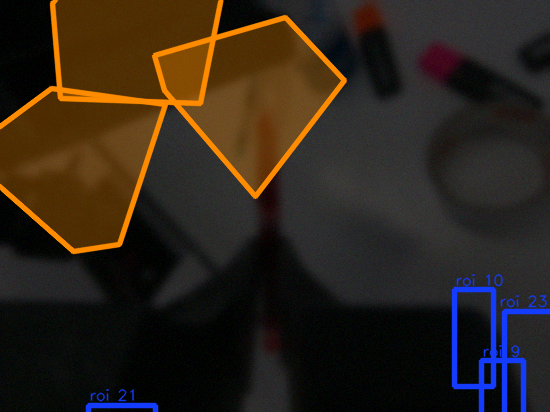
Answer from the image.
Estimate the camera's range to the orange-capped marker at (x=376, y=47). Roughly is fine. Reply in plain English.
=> From the viewpoint of this photo, the orange-capped marker at (x=376, y=47) is 328 millimetres away.
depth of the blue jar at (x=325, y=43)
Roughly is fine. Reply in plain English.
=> The blue jar at (x=325, y=43) is at a depth of 301 millimetres.
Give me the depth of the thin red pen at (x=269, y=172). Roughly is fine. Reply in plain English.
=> From where the picture was taken, the thin red pen at (x=269, y=172) is about 130 millimetres away.
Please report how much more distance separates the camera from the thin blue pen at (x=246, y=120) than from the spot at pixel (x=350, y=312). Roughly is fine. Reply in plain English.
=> Subtracting the depth of the spot at pixel (x=350, y=312) from that of the thin blue pen at (x=246, y=120) gives 357 millimetres.
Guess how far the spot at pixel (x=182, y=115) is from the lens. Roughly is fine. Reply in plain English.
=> The distance from the camera to the spot at pixel (x=182, y=115) comes out to 453 millimetres.
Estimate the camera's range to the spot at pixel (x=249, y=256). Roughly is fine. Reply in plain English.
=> The depth of the spot at pixel (x=249, y=256) is 118 millimetres.
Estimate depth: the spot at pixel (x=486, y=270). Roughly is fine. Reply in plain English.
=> Along the camera's viewing axis, the spot at pixel (x=486, y=270) is 253 millimetres out.
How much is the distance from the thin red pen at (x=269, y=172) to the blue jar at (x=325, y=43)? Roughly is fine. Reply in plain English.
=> The blue jar at (x=325, y=43) lies at a distance from the thin red pen at (x=269, y=172) of about 220 millimetres.
